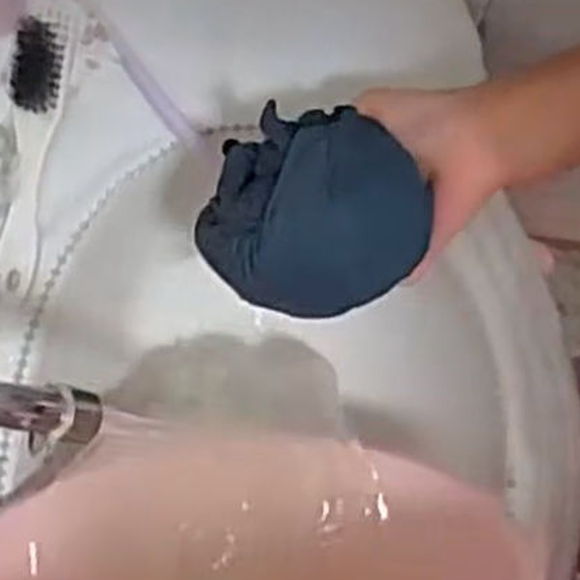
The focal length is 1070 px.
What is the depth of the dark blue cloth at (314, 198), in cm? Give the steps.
Edge pixels: (198, 216), (434, 216)
Real size ≈ 12.3 cm
Apparent size = 434 - 198 = 236 px
Depth = focal length * real size / apparent size = 1070 * 12.3 / 236 = 55.8 cm
